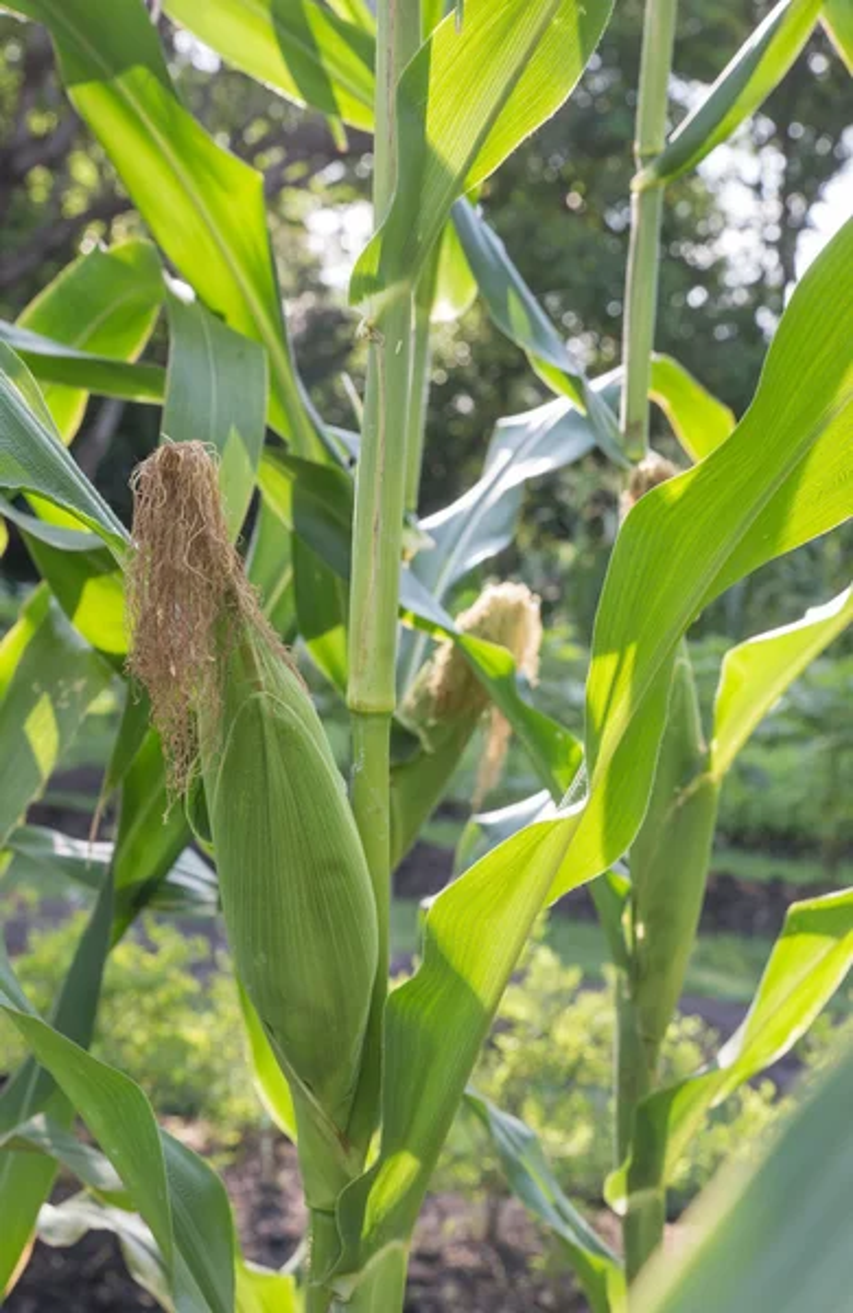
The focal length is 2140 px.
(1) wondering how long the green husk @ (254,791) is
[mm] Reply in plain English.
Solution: around 260 mm
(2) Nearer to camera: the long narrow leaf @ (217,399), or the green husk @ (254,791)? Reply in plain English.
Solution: The closer one is the green husk.
